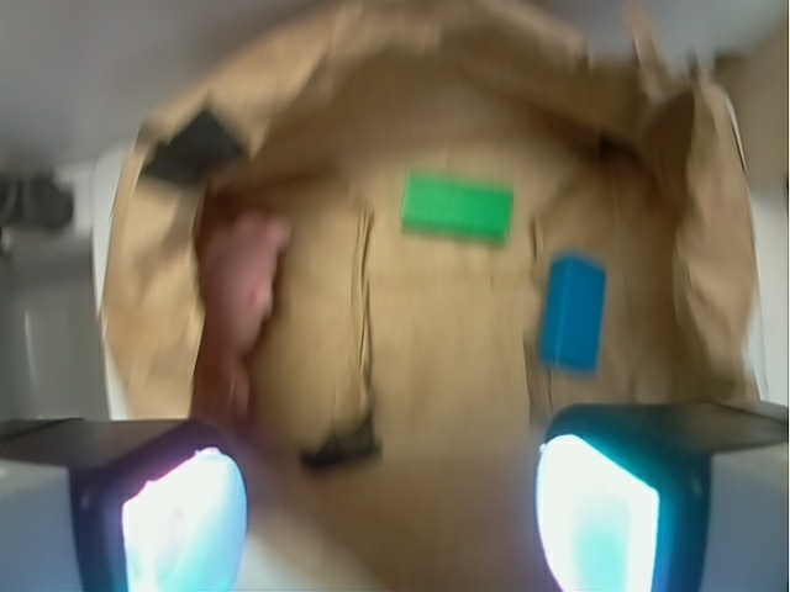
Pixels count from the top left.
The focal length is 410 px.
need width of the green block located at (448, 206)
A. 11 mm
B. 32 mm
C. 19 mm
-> B
